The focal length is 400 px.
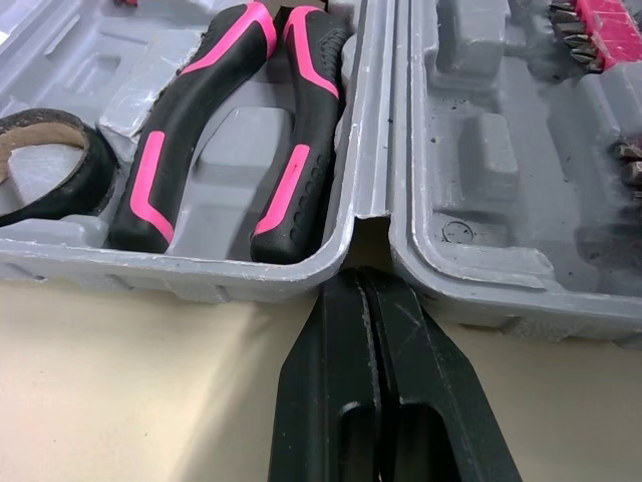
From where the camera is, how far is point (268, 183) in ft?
0.338

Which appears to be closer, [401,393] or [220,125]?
[401,393]

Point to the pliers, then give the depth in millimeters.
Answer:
(190, 126), 105 millimeters

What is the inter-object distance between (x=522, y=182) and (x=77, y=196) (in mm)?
114

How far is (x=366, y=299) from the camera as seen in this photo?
0.239ft

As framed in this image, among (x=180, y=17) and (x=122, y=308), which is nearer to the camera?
(x=122, y=308)

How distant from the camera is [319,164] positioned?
0.093m

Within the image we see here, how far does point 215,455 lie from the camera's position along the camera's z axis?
8.3 centimetres

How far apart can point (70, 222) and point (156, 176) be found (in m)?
0.021

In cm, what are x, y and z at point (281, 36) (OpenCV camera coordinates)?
(-1.5, -7.0, 13.3)

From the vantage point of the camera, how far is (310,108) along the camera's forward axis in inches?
4.07

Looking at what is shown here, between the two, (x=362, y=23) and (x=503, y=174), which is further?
(x=362, y=23)

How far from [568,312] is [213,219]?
8.1cm

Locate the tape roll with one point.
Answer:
[96,171]

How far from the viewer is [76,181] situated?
9.3 cm

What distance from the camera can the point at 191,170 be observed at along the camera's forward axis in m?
0.106

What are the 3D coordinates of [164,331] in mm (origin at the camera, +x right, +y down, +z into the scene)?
(-40, 22, 96)

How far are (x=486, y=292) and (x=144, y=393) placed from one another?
78 mm

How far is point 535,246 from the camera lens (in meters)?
0.098
